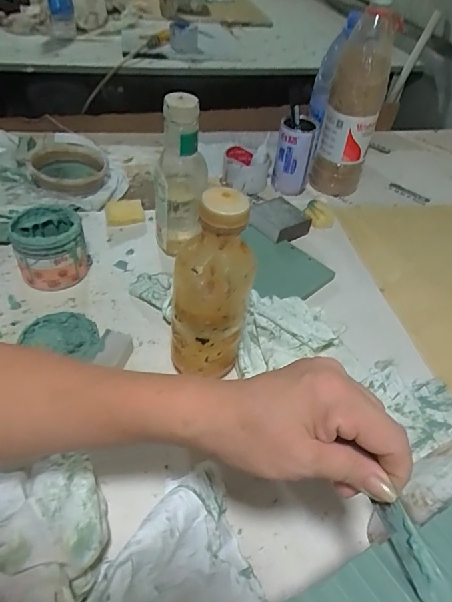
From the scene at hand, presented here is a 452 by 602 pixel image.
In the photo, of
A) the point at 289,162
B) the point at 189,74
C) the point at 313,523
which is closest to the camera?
the point at 313,523

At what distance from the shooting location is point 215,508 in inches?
13.90

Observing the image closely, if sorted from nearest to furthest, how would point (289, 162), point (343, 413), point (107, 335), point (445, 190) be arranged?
1. point (343, 413)
2. point (107, 335)
3. point (289, 162)
4. point (445, 190)

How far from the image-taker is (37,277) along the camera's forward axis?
51.7 centimetres

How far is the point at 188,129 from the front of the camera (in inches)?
19.12

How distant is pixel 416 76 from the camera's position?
141.8 cm

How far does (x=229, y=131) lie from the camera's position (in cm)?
89.8

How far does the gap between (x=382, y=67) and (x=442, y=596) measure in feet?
2.214

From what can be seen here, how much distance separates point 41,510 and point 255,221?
444 millimetres

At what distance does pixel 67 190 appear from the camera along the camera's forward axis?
0.676m

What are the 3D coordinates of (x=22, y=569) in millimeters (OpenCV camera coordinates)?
(-127, 168, 270)

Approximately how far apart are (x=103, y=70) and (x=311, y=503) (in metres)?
1.104

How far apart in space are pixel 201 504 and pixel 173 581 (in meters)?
0.054

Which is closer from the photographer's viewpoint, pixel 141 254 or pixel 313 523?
pixel 313 523

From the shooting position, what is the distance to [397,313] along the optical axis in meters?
0.561

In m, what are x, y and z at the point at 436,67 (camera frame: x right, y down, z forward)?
(0.669, -0.743, 1.372)

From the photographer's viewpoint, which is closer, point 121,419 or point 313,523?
point 121,419

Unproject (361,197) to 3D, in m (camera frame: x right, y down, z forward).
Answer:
(0.254, -0.195, 0.811)

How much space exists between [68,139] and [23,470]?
23.46 inches

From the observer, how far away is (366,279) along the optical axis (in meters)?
0.600

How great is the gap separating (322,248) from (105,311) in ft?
1.080

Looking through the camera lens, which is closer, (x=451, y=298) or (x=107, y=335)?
(x=107, y=335)

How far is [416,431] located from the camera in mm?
410
